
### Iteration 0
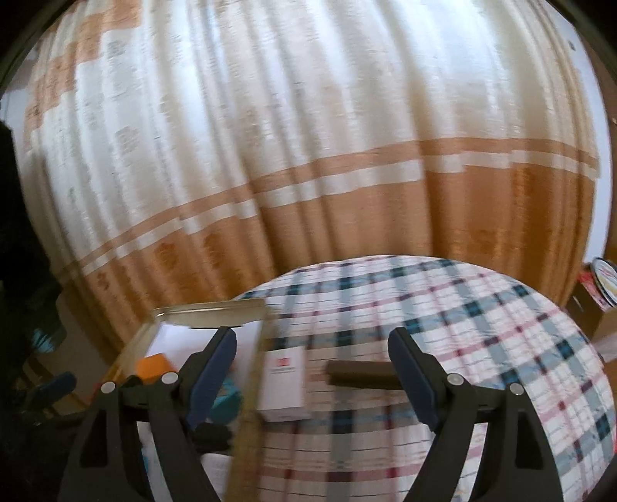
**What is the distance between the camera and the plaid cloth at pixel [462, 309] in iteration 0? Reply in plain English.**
Around 24.5 centimetres.

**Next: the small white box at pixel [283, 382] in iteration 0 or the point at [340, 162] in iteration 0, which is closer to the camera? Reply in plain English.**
The nearer one is the small white box at pixel [283, 382] in iteration 0.


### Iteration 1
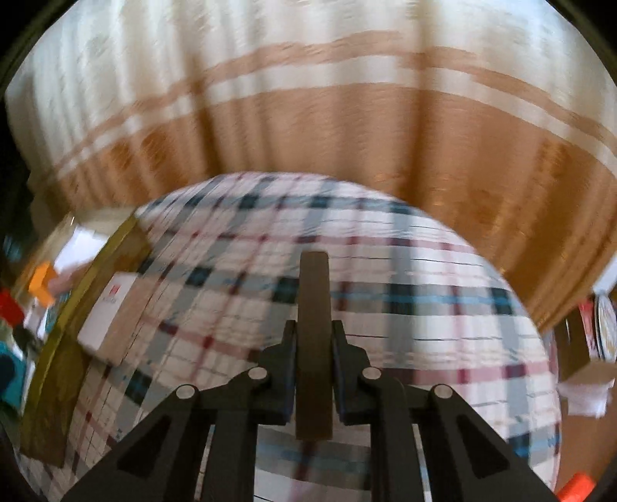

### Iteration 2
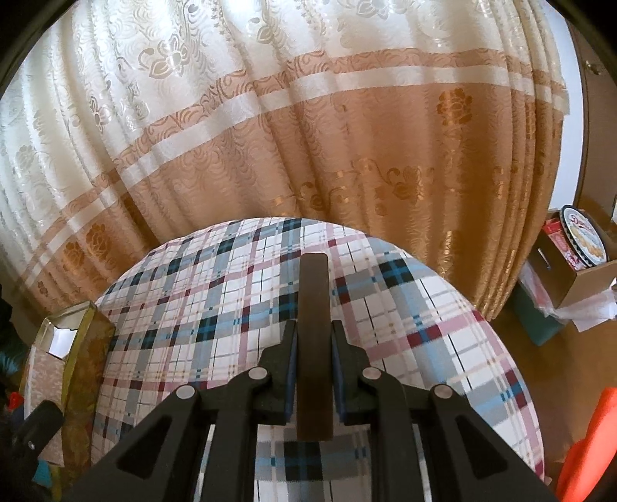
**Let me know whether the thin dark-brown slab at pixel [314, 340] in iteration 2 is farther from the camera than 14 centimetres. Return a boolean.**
False

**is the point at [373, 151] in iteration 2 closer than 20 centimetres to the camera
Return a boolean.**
False

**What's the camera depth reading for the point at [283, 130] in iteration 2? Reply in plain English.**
Estimated at 29.6 centimetres.

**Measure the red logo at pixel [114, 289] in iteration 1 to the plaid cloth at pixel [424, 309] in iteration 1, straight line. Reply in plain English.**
They're about 24.6 centimetres apart.

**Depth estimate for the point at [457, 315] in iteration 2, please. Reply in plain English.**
I'd say 12.6 centimetres.

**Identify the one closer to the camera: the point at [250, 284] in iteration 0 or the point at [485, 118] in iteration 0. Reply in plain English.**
The point at [485, 118] in iteration 0 is the nearer one.

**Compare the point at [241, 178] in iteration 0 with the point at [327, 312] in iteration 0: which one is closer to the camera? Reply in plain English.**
The point at [327, 312] in iteration 0 is closer.

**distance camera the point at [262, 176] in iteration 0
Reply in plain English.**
42.5 centimetres or so.

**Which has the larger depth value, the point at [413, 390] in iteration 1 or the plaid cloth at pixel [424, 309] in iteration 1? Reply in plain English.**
The plaid cloth at pixel [424, 309] in iteration 1 is the farther one.

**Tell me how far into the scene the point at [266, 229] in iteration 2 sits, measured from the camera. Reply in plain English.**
Around 26.5 centimetres.

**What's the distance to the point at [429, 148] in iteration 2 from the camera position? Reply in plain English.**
Roughly 34.7 centimetres from the viewpoint.

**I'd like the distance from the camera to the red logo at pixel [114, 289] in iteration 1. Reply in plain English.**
Roughly 15.2 centimetres.

